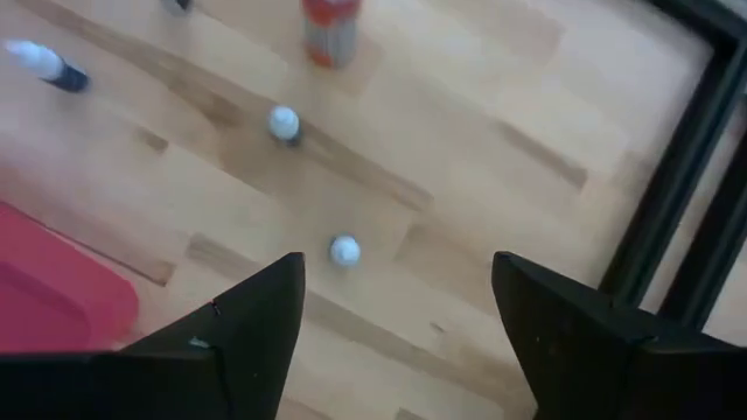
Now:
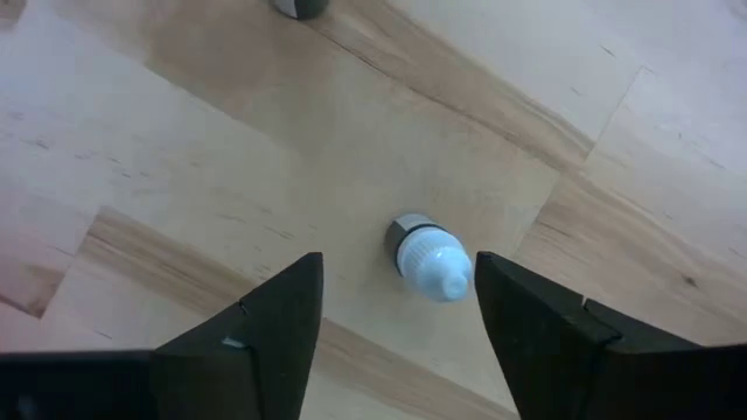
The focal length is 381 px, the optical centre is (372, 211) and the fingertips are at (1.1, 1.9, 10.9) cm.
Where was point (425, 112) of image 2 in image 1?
[350, 186]
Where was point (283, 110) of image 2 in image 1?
[283, 188]
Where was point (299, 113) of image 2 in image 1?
[291, 189]
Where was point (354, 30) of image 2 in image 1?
[315, 150]
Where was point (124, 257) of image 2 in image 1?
[205, 256]
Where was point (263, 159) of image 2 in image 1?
[273, 211]
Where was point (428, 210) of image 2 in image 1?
[351, 232]
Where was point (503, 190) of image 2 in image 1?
[388, 221]
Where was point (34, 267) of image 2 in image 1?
[162, 262]
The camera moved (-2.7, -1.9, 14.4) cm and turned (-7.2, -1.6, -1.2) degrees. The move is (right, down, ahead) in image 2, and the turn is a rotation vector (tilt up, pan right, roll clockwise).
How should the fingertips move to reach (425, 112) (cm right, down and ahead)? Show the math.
Match in image 1: (350, 186)
Lens distortion: small
With the camera's turn undone = (350, 186) rotated by (7.2, 1.6, 1.2) degrees = (361, 137)
Shift in x = 361 - 425 = -64 px
Pixels from centre = 361 - 372 = -11 px
Depth = (focal length * move right - pixels from centre * move ahead) / shift = (381 * (-2.7) - (-11) * 14.4) / (-64) = (-1028.7 - (-158.4)) / (-64) = -870.3 / (-64) = 13.6 cm
Right of the camera = (x - centre x) * depth / focal length = (425 - 372) * 13.6 / 381 = 1.9 cm
Down from the camera = (y - centre y) * depth / focal length = (112 - 211) * 13.6 / 381 = -3.5 cm
From the fingertips = (right, down, depth) - fingertips = (1.9, -3.5, 13.6) - (1.1, 1.9, 10.9) = (0.8, -5.4, 2.7) cm
If I closed now, would that point be between the fingertips? no
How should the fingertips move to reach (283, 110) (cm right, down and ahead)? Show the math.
Match in image 1: (283, 188)
Lens distortion: small, but the parallax is too slight for a reliable depth
Depth ~ 12.6 cm
Right of the camera = (x - centre x) * depth / focal length = (283 - 372) * 12.6 / 381 = -2.9 cm
Down from the camera = (y - centre y) * depth / focal length = (110 - 211) * 12.6 / 381 = -3.3 cm
From the fingertips = (right, down, depth) - fingertips = (-2.9, -3.3, 12.6) - (1.1, 1.9, 10.9) = (-4.0, -5.2, 1.7) cm
If I closed now, would that point be between the fingertips? no
